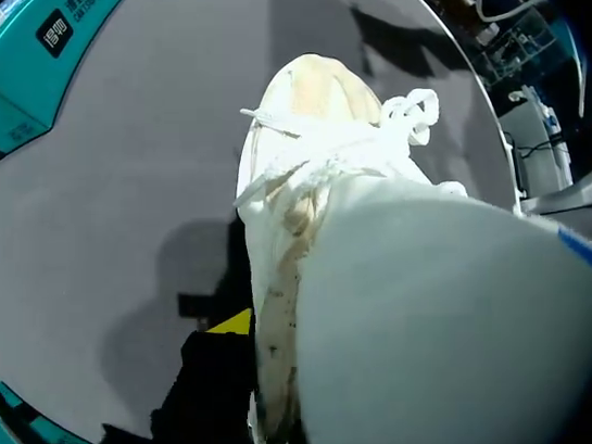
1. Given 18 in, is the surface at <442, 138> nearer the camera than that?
yep
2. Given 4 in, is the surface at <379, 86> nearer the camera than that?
nope
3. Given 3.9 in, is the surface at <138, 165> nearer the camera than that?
nope
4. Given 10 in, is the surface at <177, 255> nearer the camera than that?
yep
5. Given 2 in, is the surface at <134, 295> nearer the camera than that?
nope
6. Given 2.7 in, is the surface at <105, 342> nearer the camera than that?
nope
